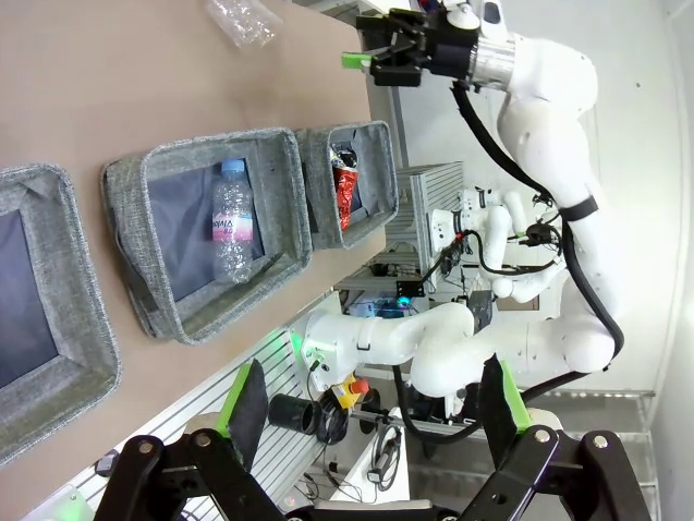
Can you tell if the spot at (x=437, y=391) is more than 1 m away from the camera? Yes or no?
no

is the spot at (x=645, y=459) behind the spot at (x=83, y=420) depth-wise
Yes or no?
yes

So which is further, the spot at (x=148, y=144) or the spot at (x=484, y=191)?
spot at (x=484, y=191)

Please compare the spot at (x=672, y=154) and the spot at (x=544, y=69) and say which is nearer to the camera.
spot at (x=544, y=69)

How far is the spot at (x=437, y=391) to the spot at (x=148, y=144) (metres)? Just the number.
0.692

